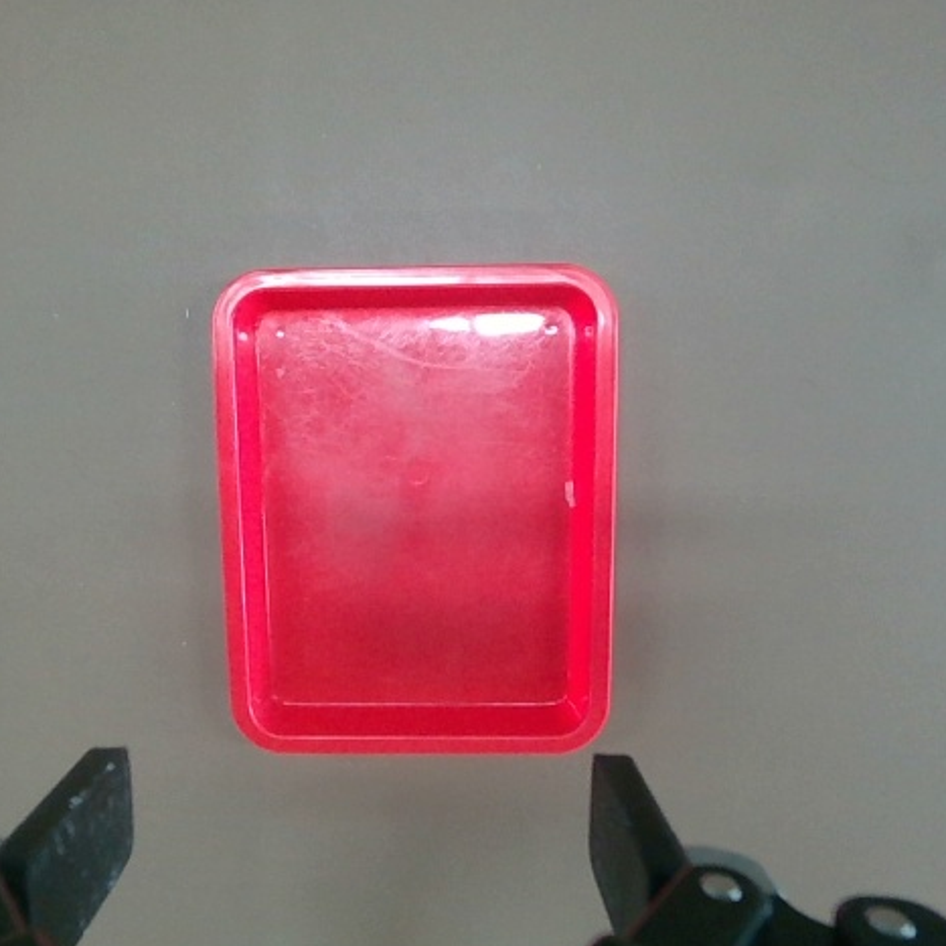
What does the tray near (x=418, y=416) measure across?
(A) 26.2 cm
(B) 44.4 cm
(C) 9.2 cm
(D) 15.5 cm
(A)
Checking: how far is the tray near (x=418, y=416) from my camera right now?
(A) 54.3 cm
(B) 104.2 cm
(A)
